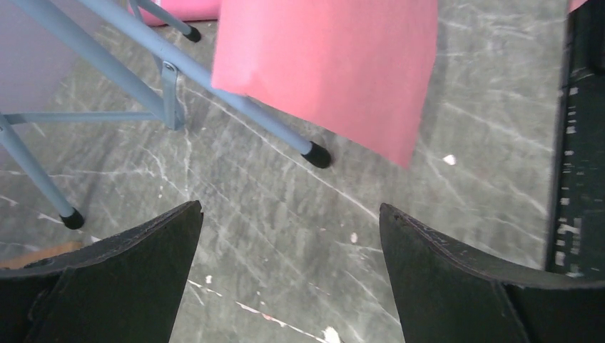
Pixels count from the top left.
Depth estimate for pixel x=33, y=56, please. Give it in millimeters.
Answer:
Approximately 501 mm.
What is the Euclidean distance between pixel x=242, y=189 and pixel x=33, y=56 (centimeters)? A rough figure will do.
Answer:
Approximately 47 cm.
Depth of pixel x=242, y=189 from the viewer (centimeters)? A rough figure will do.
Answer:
Approximately 32 cm.
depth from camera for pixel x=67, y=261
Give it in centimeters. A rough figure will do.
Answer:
Approximately 8 cm.
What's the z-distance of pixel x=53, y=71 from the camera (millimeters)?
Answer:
Approximately 528 mm.
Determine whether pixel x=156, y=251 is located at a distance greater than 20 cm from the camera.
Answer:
No.
